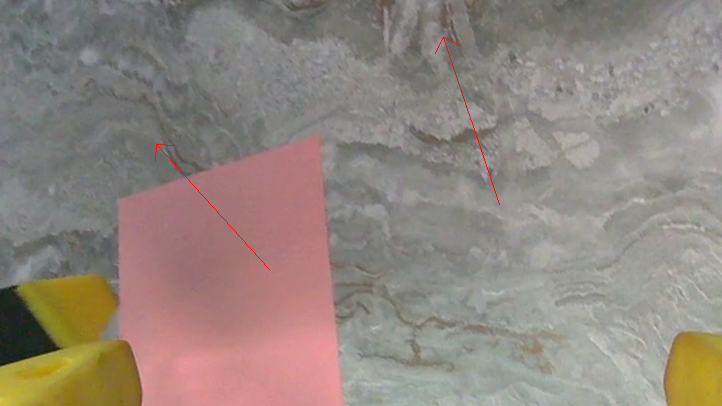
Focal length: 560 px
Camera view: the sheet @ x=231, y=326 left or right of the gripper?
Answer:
left
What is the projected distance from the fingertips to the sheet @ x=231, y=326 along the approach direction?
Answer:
roughly 15.9 cm
